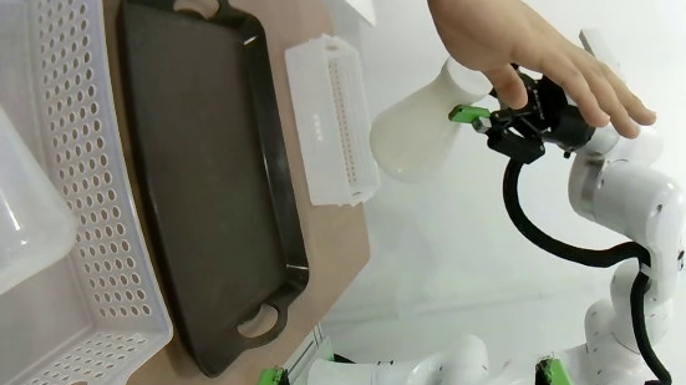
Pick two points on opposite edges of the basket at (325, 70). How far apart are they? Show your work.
Physical size ≈ 27.5 cm
Edges: (318, 38), (346, 203)
Size in pixels = √((346 − 318)² + (203 − 38)²) = 167 px
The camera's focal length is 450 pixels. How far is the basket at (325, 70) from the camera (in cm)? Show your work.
Distance = focal length × physical size ÷ size in pixels = 450 × 27.5 ÷ 167 = 74.1 cm
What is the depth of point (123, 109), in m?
0.34
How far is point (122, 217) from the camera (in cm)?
26.2
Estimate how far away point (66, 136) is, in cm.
24.9
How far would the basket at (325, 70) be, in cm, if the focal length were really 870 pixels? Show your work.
Distance = focal length × physical size ÷ size in pixels = 870 × 27.5 ÷ 167 = 143.3 cm
